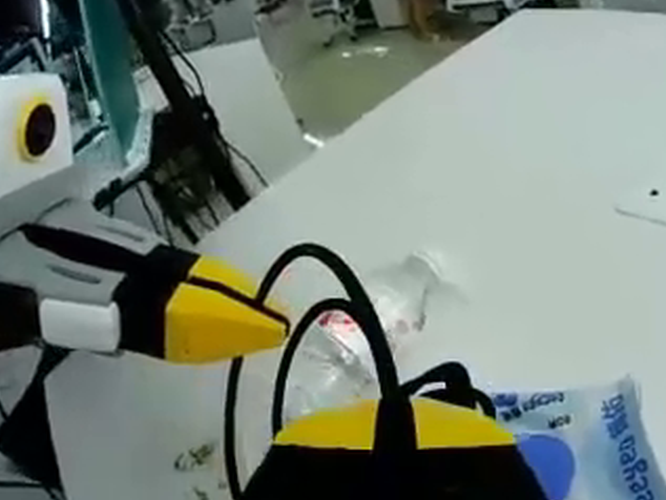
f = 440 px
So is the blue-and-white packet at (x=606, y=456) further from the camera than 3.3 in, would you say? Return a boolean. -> True
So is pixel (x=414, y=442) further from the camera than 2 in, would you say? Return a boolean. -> True
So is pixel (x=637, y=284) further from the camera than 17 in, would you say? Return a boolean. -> False
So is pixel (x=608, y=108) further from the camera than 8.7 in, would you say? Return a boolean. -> True
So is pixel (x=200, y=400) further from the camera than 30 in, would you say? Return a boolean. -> False
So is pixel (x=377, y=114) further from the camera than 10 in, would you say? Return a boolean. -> True
